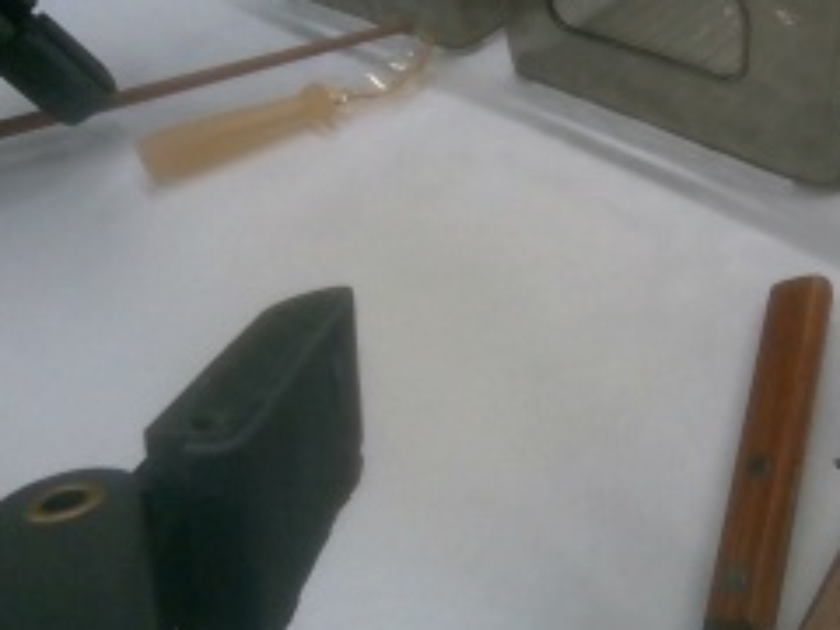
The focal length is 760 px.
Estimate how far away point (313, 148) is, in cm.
30.8
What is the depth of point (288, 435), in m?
0.073
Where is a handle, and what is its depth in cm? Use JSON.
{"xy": [789, 351], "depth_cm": 18.9}
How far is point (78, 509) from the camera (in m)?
0.062
